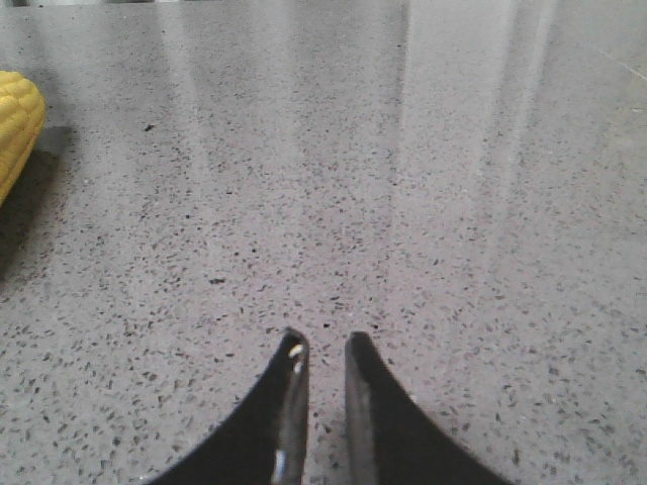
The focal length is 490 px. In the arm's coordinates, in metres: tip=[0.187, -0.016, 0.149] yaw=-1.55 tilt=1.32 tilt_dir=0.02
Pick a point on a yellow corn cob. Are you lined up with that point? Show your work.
Yellow corn cob: at (21, 98)
Where the gripper would land if it went straight down: (333, 454)
Error right in the image ≈ -0.155 m
Error up in the image ≈ 0.175 m
Image right, in the arm's axes = (cos(yaw), sin(yaw)) = (cos(-1.55), sin(-1.55)) = (0.021, -1.000)
Image up, in the arm's axes = (-sin(yaw), cos(yaw)) = (1.000, 0.021)
Move = error right × image right + error up × image up = -0.155 × (0.021, -1.000) + 0.175 × (1.000, 0.021) = (0.172, 0.159) m
Target = tip + move = (0.187, -0.016) + (0.172, 0.159) = (0.359, 0.143) m
Length of the move = √(0.172² + 0.159²) = 0.234 m
Lined up (within 0.02 m)? 0.234 ≥ 0.02, so no
